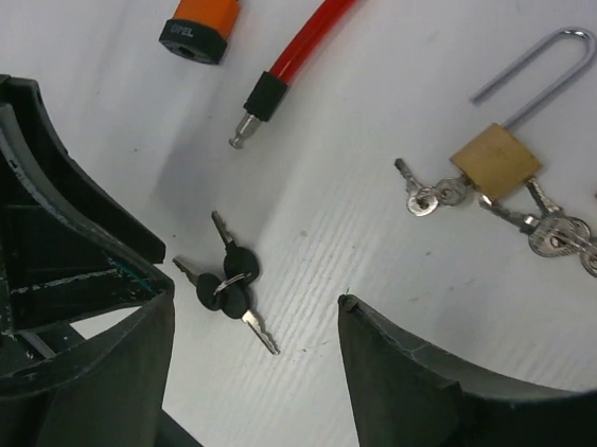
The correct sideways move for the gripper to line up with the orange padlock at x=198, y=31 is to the left.
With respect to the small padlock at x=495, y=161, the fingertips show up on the left side of the frame.
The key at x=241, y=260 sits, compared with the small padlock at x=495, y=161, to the left in the photo.
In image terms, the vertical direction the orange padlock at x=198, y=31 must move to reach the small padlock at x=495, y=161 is down.
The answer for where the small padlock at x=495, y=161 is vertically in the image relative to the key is up.
